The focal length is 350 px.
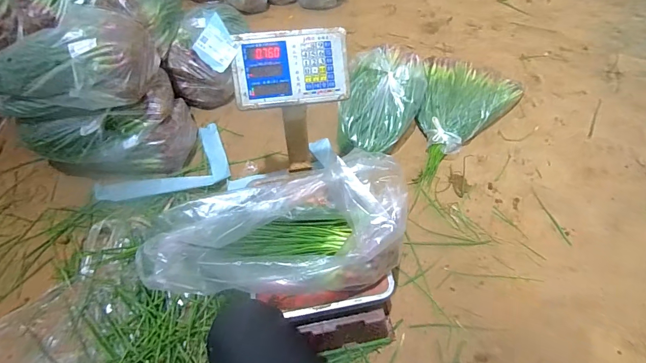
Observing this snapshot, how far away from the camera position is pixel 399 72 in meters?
1.205

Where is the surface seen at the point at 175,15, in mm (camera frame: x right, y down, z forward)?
(-506, -575, 1197)

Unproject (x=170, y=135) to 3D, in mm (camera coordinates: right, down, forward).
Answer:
(-463, -143, 1078)

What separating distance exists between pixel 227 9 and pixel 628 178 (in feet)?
5.120

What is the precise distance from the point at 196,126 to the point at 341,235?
2.646 feet

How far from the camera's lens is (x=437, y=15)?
161.0cm

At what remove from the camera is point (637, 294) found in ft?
3.116

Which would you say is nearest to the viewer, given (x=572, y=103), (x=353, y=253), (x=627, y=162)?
(x=353, y=253)

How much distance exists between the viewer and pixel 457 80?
1.257 meters

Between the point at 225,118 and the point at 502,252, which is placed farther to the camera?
the point at 225,118

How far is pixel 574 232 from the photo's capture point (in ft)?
3.389

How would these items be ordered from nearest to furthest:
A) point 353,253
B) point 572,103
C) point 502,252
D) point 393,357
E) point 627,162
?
point 353,253
point 393,357
point 502,252
point 627,162
point 572,103

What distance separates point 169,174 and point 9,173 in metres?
0.498

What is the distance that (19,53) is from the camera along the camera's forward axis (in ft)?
3.089

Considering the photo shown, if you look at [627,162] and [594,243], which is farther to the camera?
[627,162]

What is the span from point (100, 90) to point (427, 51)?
120.9 cm

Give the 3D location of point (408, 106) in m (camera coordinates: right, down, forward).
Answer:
(0.284, -0.251, 1.144)

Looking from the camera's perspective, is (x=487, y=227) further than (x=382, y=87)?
No

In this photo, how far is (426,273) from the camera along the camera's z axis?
0.992 meters

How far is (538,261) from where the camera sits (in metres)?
0.984

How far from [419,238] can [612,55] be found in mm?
1243

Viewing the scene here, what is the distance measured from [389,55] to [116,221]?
3.342 ft

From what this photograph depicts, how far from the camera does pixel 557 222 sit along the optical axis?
105.2 cm
